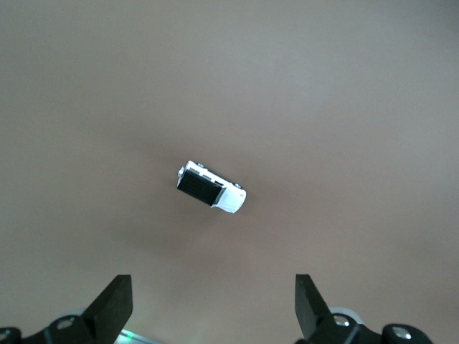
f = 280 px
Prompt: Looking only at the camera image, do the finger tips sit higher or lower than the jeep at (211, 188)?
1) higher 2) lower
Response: 2

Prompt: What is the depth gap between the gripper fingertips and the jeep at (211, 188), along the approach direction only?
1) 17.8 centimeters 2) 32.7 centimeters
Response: 2

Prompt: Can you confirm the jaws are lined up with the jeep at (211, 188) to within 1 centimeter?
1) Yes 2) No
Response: 2

